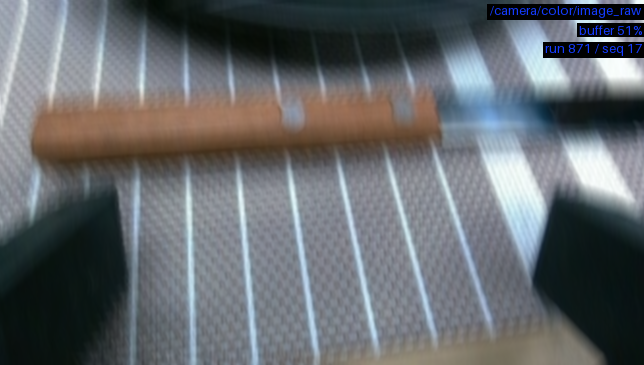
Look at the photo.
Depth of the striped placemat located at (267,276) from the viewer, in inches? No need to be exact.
4
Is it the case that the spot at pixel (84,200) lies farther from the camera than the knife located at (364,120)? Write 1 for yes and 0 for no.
0
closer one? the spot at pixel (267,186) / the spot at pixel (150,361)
spot at pixel (150,361)
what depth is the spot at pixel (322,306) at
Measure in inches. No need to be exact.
4
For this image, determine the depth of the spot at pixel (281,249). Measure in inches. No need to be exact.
4
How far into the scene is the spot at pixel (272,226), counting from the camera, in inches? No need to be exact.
4
